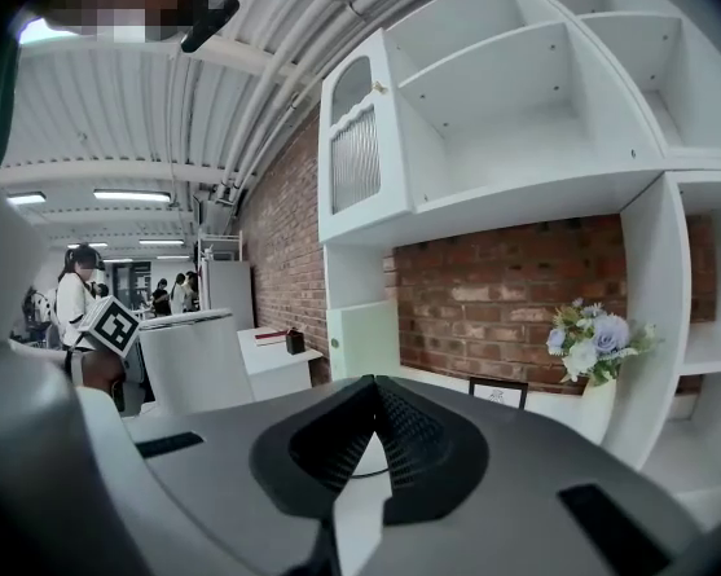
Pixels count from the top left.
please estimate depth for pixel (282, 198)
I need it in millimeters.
Approx. 1622 mm
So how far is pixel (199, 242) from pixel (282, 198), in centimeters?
Approx. 170.9 cm
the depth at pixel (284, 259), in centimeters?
Approx. 161.9 cm
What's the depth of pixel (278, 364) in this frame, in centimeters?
Approx. 102.9 cm
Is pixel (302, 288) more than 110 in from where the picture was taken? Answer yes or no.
No
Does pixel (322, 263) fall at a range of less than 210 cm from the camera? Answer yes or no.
Yes
